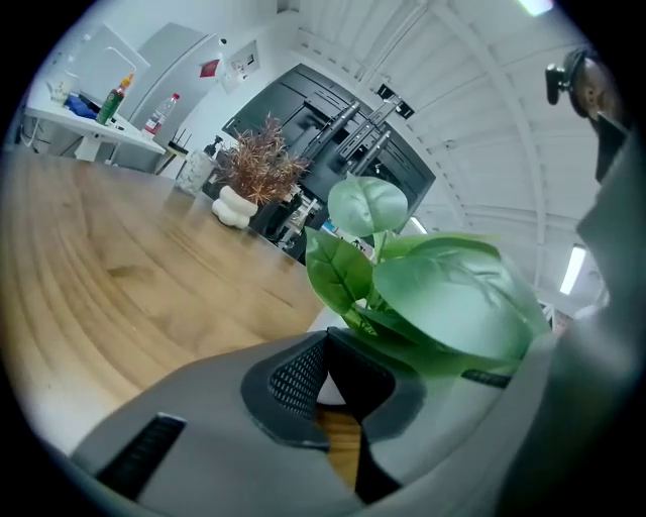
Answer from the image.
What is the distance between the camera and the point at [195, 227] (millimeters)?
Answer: about 227 mm
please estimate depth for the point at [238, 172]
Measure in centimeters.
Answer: about 29.3 cm
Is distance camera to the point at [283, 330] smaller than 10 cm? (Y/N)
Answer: N
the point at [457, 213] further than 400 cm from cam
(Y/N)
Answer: N
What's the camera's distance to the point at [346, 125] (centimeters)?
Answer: about 61.9 cm
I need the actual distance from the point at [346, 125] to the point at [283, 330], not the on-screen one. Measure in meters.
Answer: about 0.883 m
